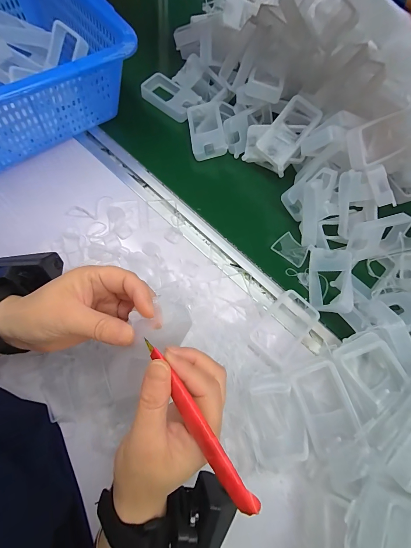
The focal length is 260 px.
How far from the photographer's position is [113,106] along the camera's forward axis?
15.77 inches

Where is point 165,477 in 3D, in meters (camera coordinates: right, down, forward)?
(-0.025, 0.126, 0.159)

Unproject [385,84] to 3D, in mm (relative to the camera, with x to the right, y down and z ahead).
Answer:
(263, -278, 376)

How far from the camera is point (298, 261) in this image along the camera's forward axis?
1.248 feet

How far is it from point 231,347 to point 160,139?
750mm

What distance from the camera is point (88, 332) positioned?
19.0 cm

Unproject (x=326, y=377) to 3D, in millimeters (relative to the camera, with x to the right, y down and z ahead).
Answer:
(136, 116, 286)

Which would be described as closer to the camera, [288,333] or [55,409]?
[55,409]

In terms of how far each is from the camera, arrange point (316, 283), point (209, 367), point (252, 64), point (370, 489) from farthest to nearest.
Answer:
point (252, 64), point (316, 283), point (370, 489), point (209, 367)

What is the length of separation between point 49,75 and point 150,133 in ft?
1.86

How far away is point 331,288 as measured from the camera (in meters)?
0.38

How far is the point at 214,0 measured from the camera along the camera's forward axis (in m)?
0.58

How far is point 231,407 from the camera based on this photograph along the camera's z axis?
290mm

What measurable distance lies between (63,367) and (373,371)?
0.35m

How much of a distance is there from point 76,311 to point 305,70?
51.3 cm

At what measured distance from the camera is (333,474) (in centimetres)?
26.3

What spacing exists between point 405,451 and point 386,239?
296 mm

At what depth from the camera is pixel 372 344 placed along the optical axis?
0.28m

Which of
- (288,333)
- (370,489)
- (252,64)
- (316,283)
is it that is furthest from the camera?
(252,64)

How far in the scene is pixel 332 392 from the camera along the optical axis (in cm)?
28.7

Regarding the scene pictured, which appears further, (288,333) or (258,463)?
(288,333)

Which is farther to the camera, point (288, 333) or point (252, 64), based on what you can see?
point (252, 64)

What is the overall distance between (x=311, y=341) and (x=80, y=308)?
0.28 metres
